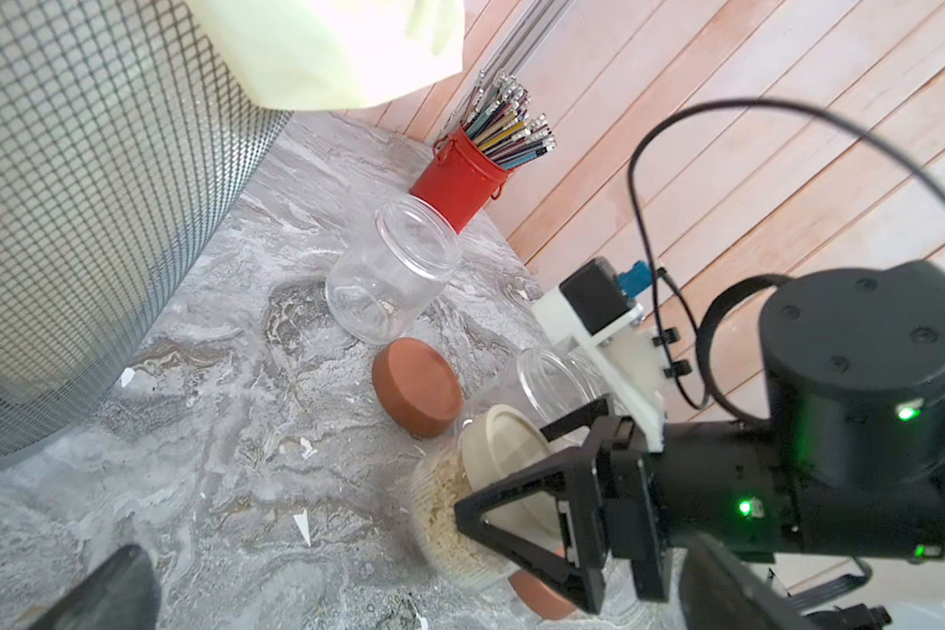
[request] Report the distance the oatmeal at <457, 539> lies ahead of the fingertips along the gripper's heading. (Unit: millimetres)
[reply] Approx. 134 mm.
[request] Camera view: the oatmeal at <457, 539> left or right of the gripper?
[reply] Right for the oatmeal at <457, 539>.
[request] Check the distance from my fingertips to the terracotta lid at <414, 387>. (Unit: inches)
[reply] The fingertips are 12.8 in from the terracotta lid at <414, 387>.
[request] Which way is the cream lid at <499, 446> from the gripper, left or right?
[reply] Right, as far as I can tell.
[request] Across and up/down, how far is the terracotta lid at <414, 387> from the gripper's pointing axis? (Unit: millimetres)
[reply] To center the terracotta lid at <414, 387> on the tool axis, the gripper moves 5 mm to the left and 182 mm down.
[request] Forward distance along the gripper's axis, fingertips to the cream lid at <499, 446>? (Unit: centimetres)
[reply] Close to 16.1 cm.
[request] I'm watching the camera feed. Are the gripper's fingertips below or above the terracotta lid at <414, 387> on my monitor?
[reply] The gripper's fingertips appear below the terracotta lid at <414, 387> in the picture.
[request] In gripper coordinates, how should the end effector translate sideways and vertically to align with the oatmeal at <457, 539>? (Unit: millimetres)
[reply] Aligning the claw with the oatmeal at <457, 539> in the gripper's own frame takes 20 mm to the right and 171 mm down.
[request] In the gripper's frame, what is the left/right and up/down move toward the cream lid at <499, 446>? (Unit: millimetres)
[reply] Aligning the claw with the cream lid at <499, 446> in the gripper's frame takes 45 mm to the right and 134 mm down.
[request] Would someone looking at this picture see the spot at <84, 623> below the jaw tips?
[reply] Yes.
